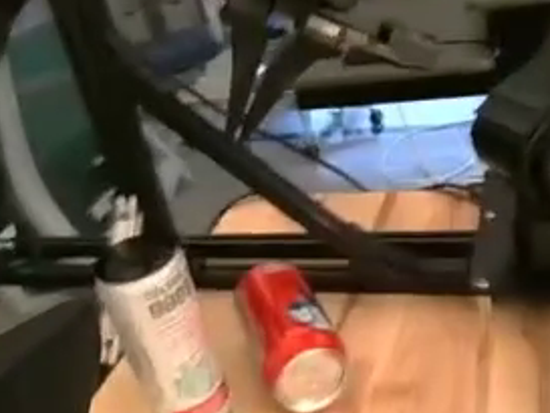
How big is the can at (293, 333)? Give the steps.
True size ~ 12.1 cm
Opposite edges: (269, 263), (320, 409)
Size in pixels = sqrt((320 - 269)**2 + (409 - 263)**2) = 155 px
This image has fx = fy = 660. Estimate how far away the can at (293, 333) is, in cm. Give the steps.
Distance from the camera = focal length * true size / size in pixels = 660 * 12.1 / 155 = 51.5 cm
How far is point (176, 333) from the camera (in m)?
0.42
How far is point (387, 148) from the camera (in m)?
2.88
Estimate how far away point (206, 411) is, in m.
0.45
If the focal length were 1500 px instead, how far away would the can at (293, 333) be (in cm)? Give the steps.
Distance from the camera = focal length * true size / size in pixels = 1500 * 12.1 / 155 = 117.1 cm
